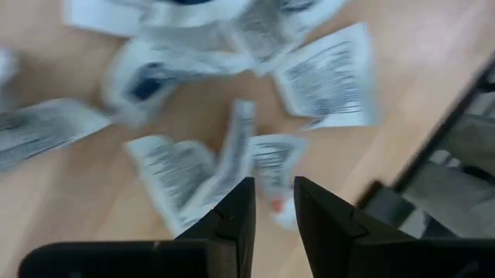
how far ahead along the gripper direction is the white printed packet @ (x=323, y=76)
0.8 in
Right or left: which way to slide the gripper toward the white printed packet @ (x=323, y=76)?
right
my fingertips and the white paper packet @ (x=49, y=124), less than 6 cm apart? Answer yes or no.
no
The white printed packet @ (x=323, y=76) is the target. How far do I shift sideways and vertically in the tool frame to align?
0.9 in to the right; 1.7 in up
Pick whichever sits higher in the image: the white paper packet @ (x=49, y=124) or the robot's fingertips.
the white paper packet @ (x=49, y=124)
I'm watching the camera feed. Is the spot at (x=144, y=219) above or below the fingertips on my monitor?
below
